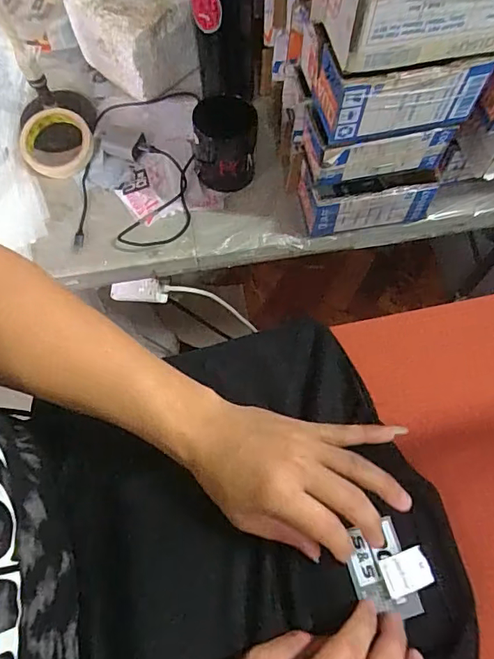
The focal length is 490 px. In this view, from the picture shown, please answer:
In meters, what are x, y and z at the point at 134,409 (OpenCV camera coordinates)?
(-0.080, 0.057, 0.347)

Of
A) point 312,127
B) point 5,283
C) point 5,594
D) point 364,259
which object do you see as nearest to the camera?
point 5,594

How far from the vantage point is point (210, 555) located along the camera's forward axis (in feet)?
1.27

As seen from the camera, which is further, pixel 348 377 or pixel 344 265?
pixel 344 265

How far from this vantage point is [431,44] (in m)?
0.39

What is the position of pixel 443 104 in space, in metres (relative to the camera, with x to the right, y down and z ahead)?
(0.191, -0.219, 0.460)

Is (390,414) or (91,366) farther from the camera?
(390,414)

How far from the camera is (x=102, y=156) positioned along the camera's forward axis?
68.9 centimetres

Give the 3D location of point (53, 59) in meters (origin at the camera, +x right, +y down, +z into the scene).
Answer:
(-0.313, -0.438, 0.779)

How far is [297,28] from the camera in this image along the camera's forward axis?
1.576 feet

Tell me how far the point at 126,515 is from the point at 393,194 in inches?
17.58

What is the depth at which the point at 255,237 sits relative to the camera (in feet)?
2.08

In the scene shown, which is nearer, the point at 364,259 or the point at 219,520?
the point at 219,520

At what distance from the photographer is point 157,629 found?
36.9 cm

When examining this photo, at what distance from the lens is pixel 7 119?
0.73m

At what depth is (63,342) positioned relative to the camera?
33.1cm

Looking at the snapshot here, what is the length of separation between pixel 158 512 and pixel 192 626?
0.277 ft

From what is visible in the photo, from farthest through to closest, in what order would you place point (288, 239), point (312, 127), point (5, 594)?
point (288, 239) → point (312, 127) → point (5, 594)

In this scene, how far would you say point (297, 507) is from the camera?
326 millimetres

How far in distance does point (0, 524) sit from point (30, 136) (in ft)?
1.94

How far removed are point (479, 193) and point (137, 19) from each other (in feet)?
1.70

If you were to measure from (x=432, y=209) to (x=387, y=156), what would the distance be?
151 millimetres

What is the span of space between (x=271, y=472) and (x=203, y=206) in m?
0.43
